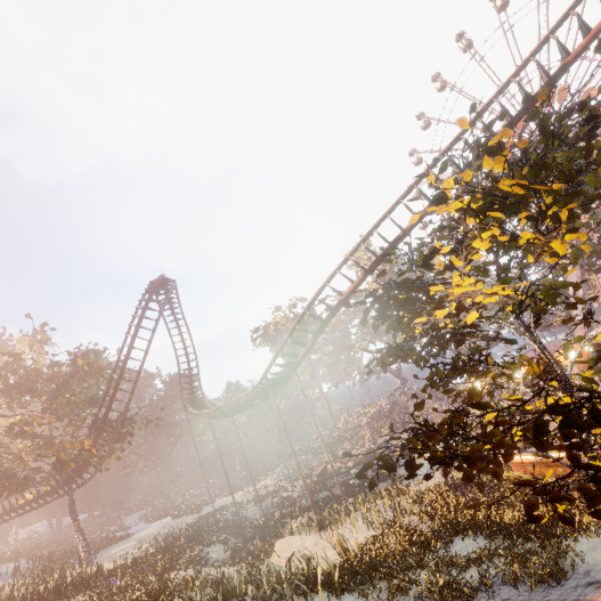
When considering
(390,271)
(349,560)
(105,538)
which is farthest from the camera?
(390,271)

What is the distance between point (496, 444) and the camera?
4.56 m

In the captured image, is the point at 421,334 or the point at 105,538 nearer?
the point at 421,334

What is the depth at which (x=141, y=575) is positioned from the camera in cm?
2103

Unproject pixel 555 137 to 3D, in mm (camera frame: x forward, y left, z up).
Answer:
(5116, -3266, 2069)

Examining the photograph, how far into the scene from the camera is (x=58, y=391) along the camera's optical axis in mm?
31452

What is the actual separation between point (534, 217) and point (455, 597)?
8220 millimetres

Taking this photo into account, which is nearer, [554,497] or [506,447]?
[554,497]

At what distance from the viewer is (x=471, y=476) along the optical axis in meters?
5.33

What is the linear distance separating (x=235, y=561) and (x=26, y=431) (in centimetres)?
1894

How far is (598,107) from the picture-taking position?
4.91m

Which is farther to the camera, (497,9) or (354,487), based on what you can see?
(497,9)

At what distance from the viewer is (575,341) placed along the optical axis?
6.90m

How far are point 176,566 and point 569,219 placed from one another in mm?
23910

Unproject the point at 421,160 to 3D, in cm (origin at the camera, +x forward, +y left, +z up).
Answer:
(6574, -2026, 2353)

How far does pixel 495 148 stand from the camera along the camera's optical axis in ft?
14.3

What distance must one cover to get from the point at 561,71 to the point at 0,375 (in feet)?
134

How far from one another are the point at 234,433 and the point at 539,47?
239 feet

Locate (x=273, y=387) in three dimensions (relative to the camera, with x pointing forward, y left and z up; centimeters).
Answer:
(2443, 196, -602)

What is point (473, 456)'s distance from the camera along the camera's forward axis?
4558 millimetres

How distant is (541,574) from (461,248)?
25.7ft

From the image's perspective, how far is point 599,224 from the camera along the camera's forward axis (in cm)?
546

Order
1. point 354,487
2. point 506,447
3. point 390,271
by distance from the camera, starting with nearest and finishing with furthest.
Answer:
point 506,447 < point 354,487 < point 390,271
